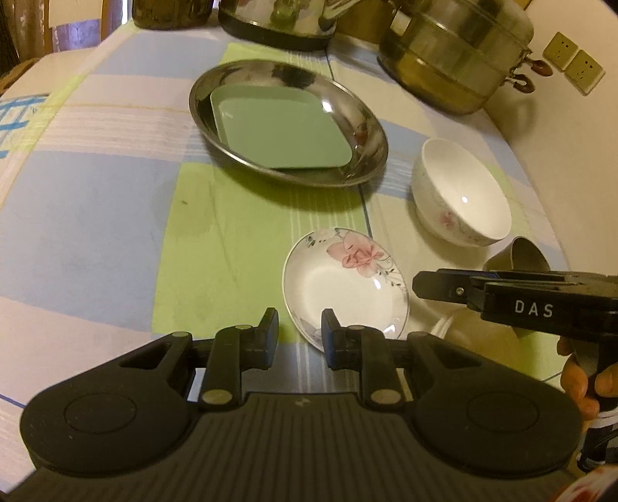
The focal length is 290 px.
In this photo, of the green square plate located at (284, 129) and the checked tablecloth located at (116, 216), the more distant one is the green square plate.
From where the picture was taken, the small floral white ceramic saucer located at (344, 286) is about 220 mm away.
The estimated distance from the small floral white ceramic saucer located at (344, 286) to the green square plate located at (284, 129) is 172 mm.
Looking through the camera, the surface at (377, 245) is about 233 mm away.
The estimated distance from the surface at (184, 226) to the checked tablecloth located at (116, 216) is 57 mm.
